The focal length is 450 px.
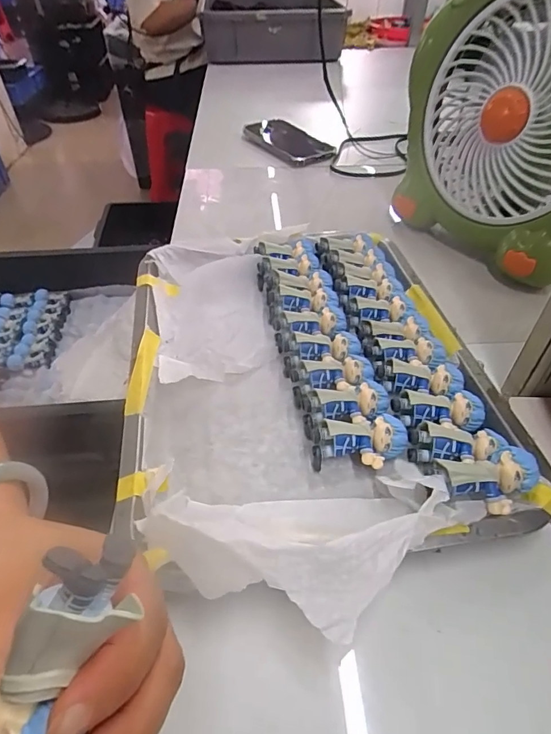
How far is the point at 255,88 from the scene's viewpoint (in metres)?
1.07

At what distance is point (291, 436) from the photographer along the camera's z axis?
1.036ft

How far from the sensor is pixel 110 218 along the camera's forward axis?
1.48 m

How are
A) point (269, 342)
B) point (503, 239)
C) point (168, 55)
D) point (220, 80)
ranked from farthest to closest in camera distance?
1. point (168, 55)
2. point (220, 80)
3. point (503, 239)
4. point (269, 342)

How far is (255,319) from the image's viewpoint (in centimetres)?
41.0

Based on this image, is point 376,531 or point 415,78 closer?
point 376,531

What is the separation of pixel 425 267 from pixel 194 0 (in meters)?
1.42

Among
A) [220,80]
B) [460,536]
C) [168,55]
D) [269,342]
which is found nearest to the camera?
[460,536]

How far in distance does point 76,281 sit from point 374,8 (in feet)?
4.29

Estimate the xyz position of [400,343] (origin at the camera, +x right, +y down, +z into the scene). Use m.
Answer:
(0.097, -0.018, 0.345)

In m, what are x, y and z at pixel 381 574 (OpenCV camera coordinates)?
(0.049, 0.096, 0.202)

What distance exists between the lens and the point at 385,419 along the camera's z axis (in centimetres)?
29.3

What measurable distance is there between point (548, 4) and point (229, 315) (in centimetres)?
35.6

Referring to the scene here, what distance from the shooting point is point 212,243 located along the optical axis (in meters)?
0.46

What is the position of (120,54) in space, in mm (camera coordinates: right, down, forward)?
(-676, -1357, 1985)

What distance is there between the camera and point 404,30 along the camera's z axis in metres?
1.20

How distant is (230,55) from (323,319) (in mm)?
1013

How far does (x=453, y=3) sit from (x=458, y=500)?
0.43m

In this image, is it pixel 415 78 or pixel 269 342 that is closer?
pixel 269 342

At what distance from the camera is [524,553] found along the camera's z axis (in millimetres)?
250

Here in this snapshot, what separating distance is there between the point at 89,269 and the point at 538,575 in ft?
2.81

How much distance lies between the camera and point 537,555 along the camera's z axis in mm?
248

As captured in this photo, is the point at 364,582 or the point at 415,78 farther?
the point at 415,78
